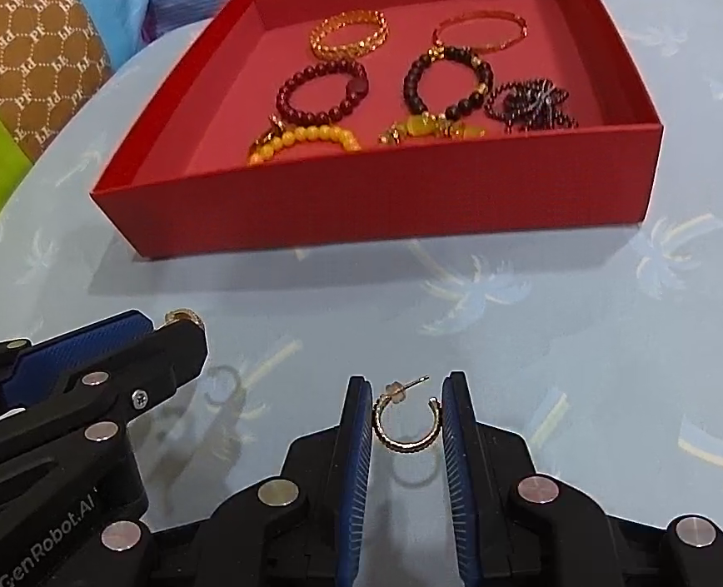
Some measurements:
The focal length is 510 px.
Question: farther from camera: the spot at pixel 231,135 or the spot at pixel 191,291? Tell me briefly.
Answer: The spot at pixel 231,135, I'd say.

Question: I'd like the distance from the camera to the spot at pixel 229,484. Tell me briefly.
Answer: Maybe 17.3 cm.

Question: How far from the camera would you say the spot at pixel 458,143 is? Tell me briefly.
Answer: Depth: 16.5 cm.

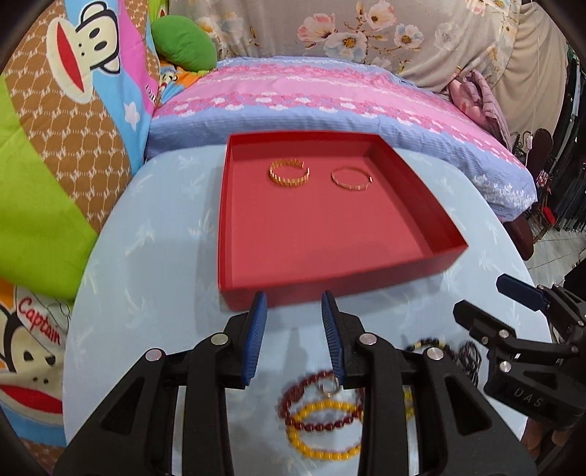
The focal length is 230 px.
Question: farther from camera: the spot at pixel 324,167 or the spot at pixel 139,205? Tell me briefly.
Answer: The spot at pixel 324,167, I'd say.

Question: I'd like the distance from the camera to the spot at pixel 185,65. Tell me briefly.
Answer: Maybe 55.8 cm.

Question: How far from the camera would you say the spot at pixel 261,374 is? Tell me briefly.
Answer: Depth: 15.5 cm.

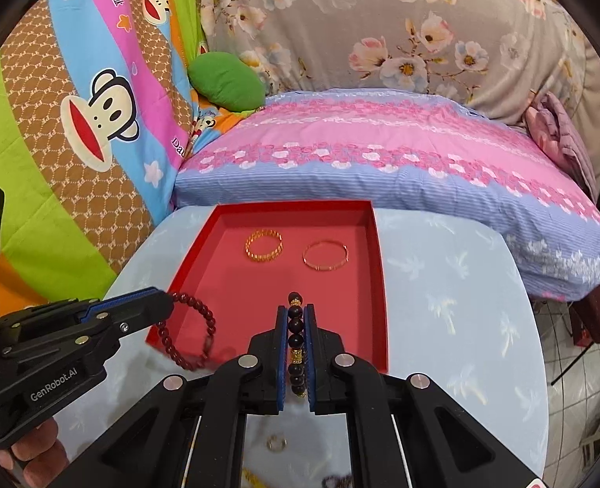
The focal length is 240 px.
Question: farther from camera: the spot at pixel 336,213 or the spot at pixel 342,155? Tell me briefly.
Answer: The spot at pixel 342,155, I'd say.

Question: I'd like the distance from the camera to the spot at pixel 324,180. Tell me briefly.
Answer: Maybe 42.8 cm.

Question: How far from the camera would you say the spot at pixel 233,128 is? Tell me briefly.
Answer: Depth: 72.8 cm.

